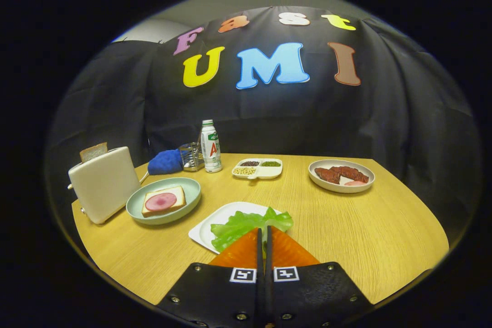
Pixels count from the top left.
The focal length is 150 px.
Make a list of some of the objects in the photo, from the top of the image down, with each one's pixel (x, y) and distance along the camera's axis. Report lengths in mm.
1. white bottle: [209, 141]; 471 mm
2. blue cloth: [167, 161]; 495 mm
3. white divided dish: [260, 172]; 467 mm
4. light green round plate: [192, 188]; 359 mm
5. white round plate: [340, 188]; 326 mm
6. bread slice: [178, 191]; 329 mm
7. pink ham slice: [161, 202]; 274 mm
8. white divided dish: [201, 233]; 210 mm

